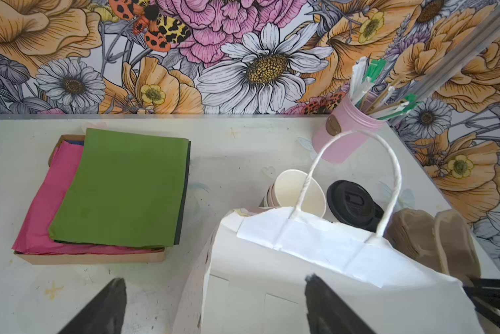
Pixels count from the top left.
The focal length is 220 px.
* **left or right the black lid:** Right.
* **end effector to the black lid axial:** 25.2 cm.
